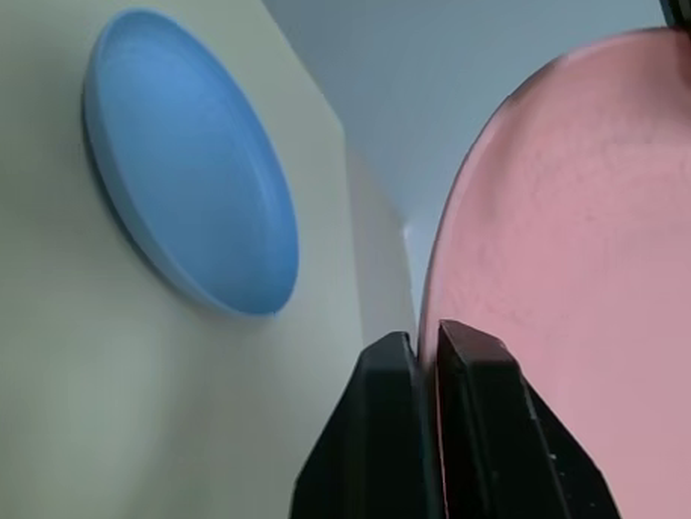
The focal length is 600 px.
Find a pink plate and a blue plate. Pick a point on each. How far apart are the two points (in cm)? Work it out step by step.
Pink plate: pixel (650, 238), depth ≈ 14.8 cm
Blue plate: pixel (227, 214), depth ≈ 39.9 cm
Difference across the image ≈ 17.0 cm
Depth difference = 39.9 - 14.8 = 25.1 cm
Straight-line distance = sqrt(difference across the image^2 + depth difference^2) = sqrt(17.0^2 + 25.1^2) = 30.3 cm
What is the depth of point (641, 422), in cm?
13.2
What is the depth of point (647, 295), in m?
0.144
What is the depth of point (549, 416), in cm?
7.2
